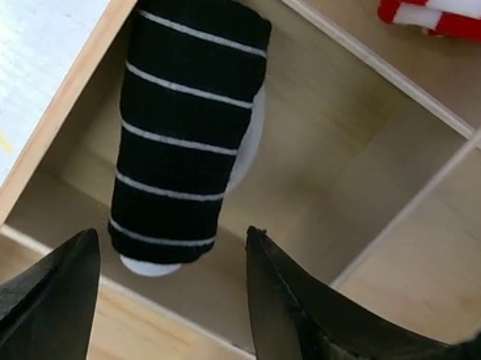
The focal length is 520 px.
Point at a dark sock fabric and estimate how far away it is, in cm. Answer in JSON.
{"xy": [197, 47], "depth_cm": 14.4}
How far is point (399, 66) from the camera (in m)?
0.194
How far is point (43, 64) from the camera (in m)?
0.193
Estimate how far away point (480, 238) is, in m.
0.228
